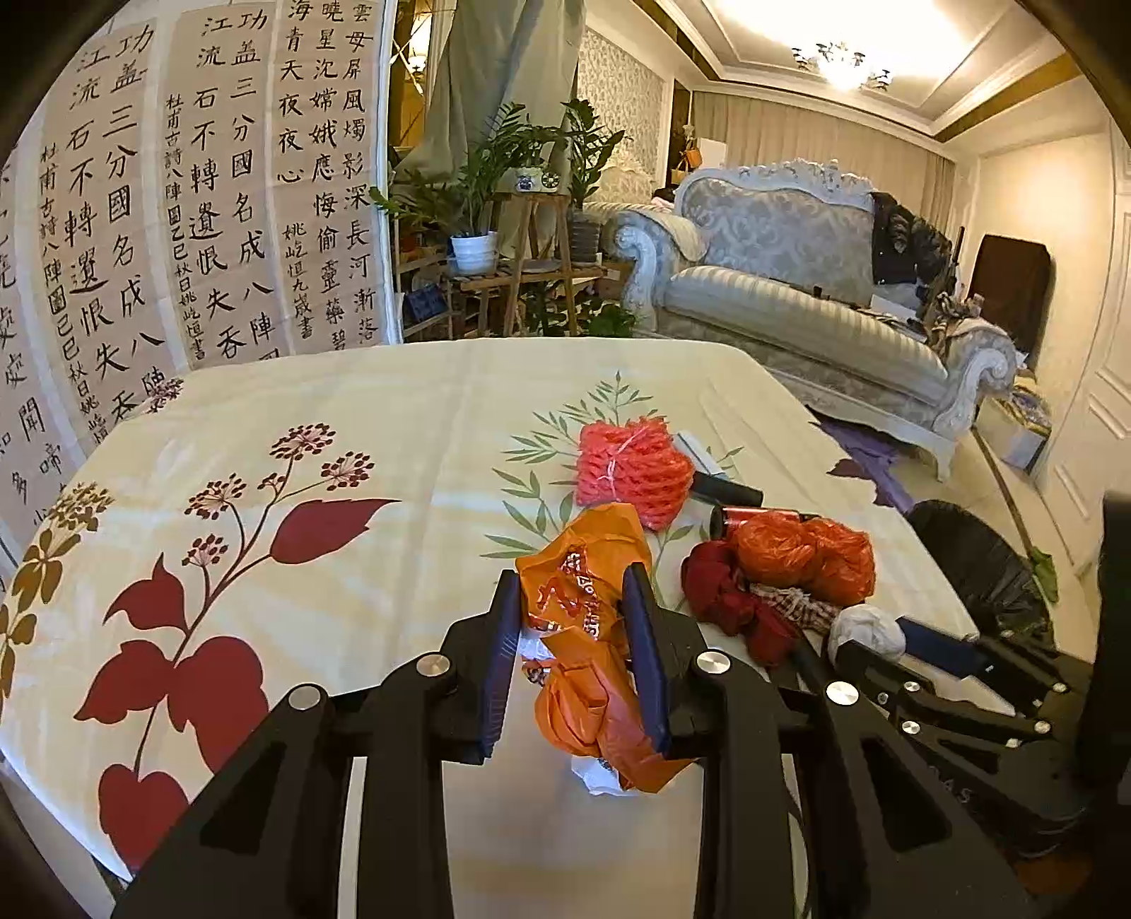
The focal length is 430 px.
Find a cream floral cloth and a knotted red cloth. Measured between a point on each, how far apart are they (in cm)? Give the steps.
Cream floral cloth: pixel (288, 522), depth ≈ 22.8 cm
Knotted red cloth: pixel (630, 464), depth ≈ 22.7 cm
Offset across the image ≈ 21.0 cm
Depth offset = 22.8 − 22.7 = 0.1 cm
Total distance = √(offset across the image² + depth offset²) = √(21.0² + 0.1²) = 21.0 cm
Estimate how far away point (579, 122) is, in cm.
111.8
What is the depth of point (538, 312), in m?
1.523
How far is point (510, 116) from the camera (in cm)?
107.1
